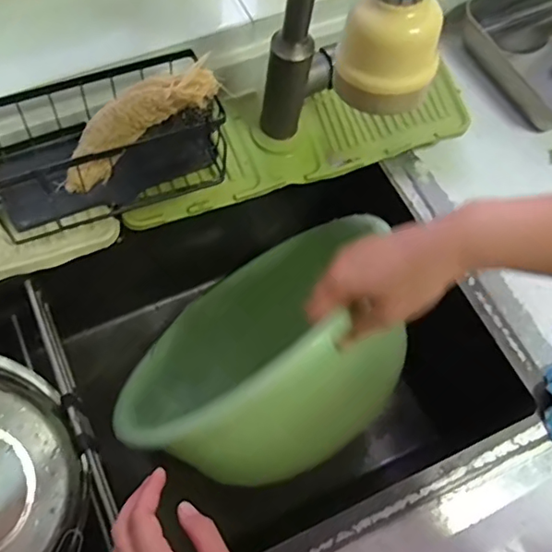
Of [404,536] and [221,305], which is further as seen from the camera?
[221,305]

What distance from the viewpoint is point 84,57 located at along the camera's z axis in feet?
2.137

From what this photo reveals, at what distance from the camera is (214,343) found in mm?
643

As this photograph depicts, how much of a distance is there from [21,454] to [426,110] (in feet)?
1.741

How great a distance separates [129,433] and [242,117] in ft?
1.209

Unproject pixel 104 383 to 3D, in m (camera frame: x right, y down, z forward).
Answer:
(-0.253, 0.159, 0.790)

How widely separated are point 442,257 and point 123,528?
29.8 centimetres

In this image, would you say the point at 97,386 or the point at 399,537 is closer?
the point at 399,537

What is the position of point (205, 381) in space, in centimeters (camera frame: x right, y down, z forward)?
(-8.3, 12.4, 63.0)

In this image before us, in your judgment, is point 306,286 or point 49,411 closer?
point 49,411

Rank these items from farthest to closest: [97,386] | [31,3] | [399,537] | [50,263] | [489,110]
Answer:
[97,386] → [489,110] → [31,3] → [50,263] → [399,537]

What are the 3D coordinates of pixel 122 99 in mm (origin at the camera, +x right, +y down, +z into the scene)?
(-136, -155, 485)

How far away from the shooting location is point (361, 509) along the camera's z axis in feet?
1.564

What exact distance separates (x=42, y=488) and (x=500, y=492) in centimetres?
40.3

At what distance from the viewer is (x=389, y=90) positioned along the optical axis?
0.285 m

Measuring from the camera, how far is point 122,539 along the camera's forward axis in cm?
38.5

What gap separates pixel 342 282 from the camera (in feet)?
1.353

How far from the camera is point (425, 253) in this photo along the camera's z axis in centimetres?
37.8

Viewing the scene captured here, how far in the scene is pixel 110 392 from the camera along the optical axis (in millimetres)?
791

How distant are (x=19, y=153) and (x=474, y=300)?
0.482 metres

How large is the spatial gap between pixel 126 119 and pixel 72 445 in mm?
295

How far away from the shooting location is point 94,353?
790 millimetres

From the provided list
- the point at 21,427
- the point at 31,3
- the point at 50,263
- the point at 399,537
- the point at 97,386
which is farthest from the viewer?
the point at 97,386
